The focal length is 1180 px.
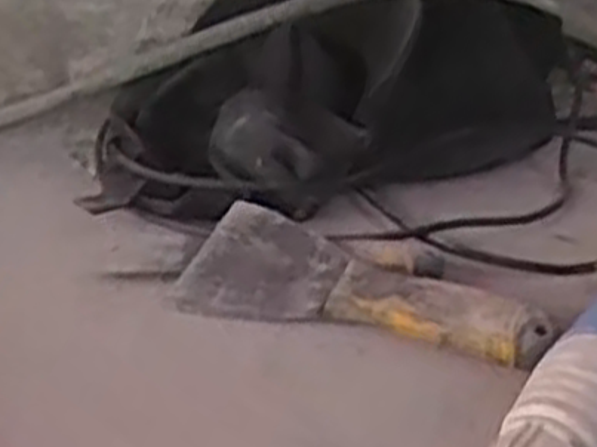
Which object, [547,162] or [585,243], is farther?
[547,162]

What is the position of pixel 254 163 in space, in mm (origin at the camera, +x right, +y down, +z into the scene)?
(-24, -33, 642)

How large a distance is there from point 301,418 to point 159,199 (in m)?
0.210

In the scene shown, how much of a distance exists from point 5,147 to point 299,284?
0.930ft

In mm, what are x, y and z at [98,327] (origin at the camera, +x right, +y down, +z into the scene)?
(-92, 48, 544)

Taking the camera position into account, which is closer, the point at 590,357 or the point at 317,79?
the point at 590,357

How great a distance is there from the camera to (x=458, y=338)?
20.16 inches

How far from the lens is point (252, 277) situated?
1.859 feet

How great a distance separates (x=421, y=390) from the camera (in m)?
0.492

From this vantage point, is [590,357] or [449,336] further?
[449,336]

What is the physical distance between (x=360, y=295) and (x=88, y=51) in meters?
0.309

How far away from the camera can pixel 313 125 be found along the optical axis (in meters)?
0.629

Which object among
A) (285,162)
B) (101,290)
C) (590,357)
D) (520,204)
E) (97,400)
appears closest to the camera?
(590,357)

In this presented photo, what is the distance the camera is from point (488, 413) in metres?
0.477

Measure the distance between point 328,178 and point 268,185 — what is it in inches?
1.30

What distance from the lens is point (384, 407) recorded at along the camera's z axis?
1.575 feet

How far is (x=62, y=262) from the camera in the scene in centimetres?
60.7

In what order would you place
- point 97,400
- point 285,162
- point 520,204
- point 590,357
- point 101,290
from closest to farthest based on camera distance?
1. point 590,357
2. point 97,400
3. point 101,290
4. point 285,162
5. point 520,204

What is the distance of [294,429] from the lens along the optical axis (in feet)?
1.552

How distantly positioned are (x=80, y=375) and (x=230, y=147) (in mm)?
179

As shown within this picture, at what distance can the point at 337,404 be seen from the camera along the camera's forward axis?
1.594 feet

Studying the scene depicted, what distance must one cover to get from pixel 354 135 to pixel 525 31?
0.531 ft

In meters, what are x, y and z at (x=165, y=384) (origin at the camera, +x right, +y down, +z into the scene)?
(-0.058, 0.070, 0.509)
